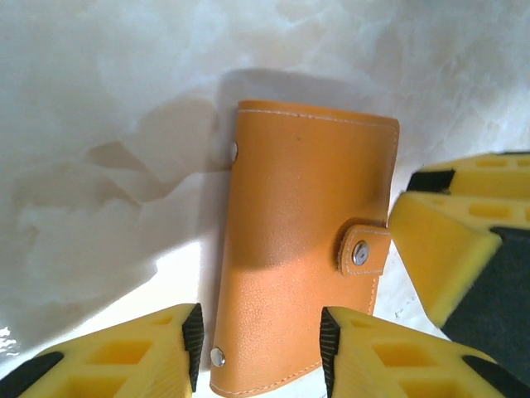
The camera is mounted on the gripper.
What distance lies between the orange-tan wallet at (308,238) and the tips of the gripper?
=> 34 mm
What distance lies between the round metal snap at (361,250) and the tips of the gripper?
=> 54 mm
